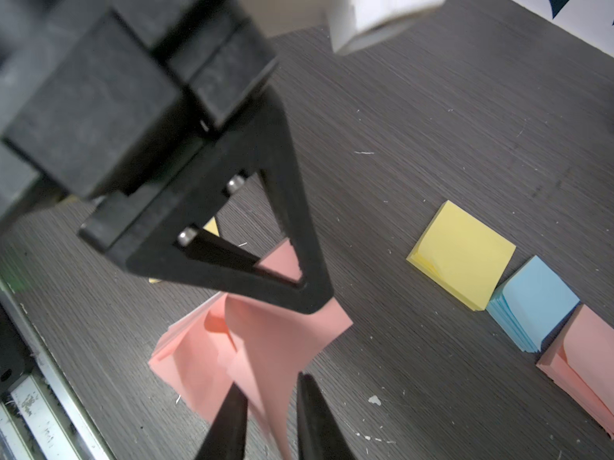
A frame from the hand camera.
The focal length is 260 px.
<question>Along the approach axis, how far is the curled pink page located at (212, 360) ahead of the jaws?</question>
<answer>~1.4 centimeters.</answer>
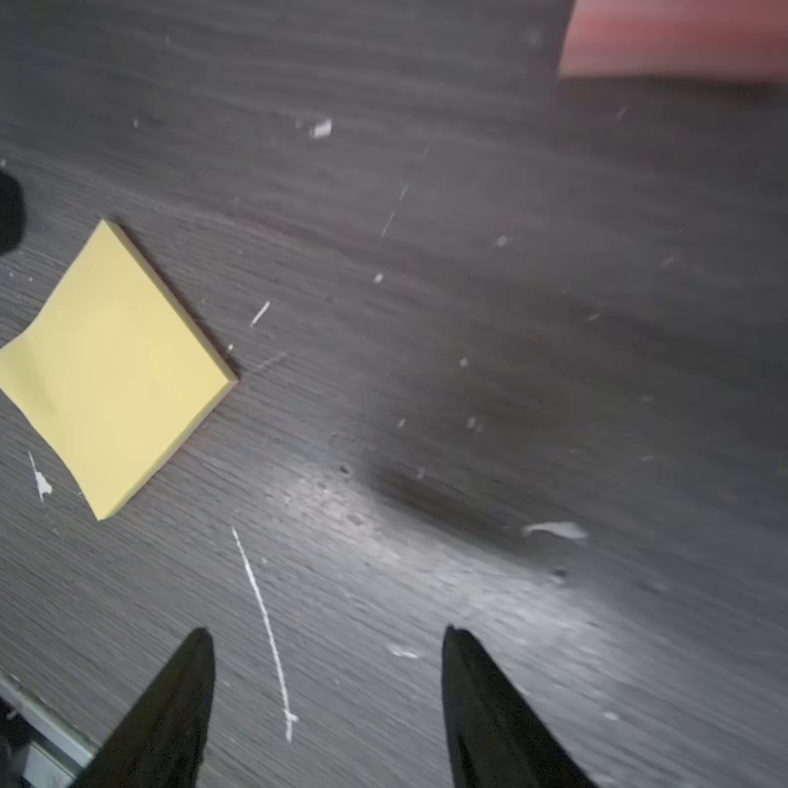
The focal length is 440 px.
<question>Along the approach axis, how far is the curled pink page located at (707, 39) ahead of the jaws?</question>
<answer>~5.5 centimeters.</answer>
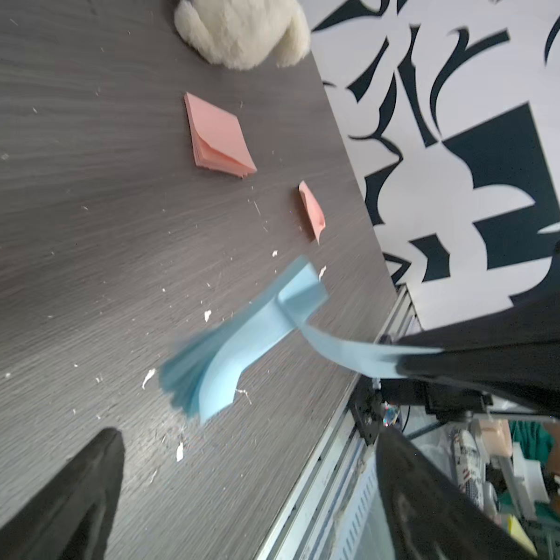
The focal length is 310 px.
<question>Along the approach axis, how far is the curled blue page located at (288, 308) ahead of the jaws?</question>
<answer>~3.8 centimeters.</answer>
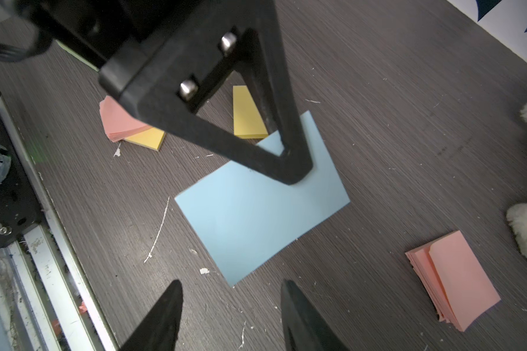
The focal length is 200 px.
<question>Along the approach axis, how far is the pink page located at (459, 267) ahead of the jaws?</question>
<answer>~10.0 centimeters.</answer>
